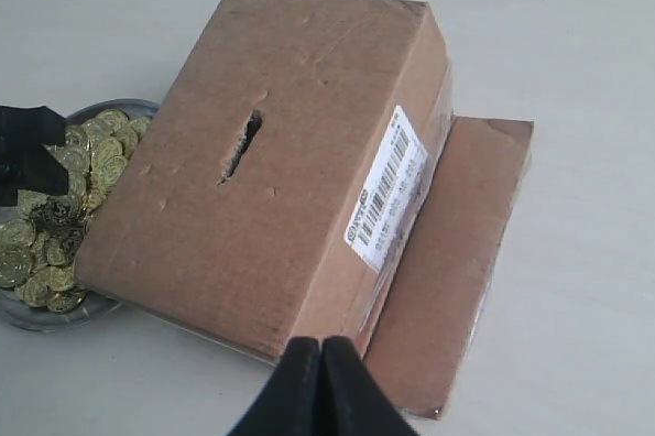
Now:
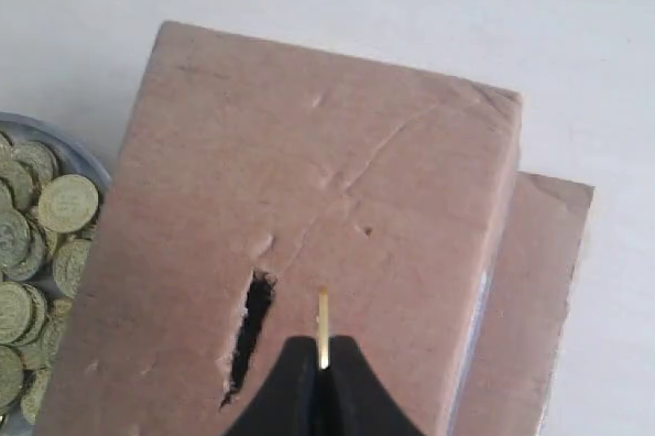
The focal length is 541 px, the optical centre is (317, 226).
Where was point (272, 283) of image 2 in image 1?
[262, 116]
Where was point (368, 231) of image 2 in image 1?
[325, 83]
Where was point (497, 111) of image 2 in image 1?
[411, 12]
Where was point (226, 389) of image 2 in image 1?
[223, 175]
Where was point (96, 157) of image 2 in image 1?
hidden
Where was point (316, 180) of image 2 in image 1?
[299, 60]
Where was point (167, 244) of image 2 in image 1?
[204, 101]
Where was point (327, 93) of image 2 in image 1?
[313, 15]
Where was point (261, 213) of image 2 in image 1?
[263, 79]
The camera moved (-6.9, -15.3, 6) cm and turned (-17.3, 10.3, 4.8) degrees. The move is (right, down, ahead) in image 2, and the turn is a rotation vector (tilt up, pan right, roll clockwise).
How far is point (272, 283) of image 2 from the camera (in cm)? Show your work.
Same point in image 1: (262, 116)
Lens distortion: small
With the camera's turn undone = (262, 116) rotated by (17.3, -10.3, -4.8) degrees = (129, -70)
Parallax in y = -70 − 283 = -353 px
Pixels from centre = -70 − 226 = -296 px
Depth = (focal length × move down − pixels from centre × move ahead) / parallax = (541 × (-15.3) − (-296) × 6) / (-353) = (-8277.3 − (-1776)) / (-353) = -6501.3 / (-353) = 18.4 cm
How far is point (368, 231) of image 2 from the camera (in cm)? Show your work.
Same point in image 1: (325, 83)
Lens distortion: small
With the camera's turn undone = (325, 83) rotated by (17.3, -10.3, -4.8) degrees = (199, -114)
Parallax in y = -114 − 231 = -345 px
Pixels from centre = -114 − 226 = -340 px
Depth = (focal length × move down − pixels from centre × move ahead) / parallax = (541 × (-15.3) − (-340) × 6) / (-345) = (-8277.3 − (-2040)) / (-345) = -6237.3 / (-345) = 18.1 cm
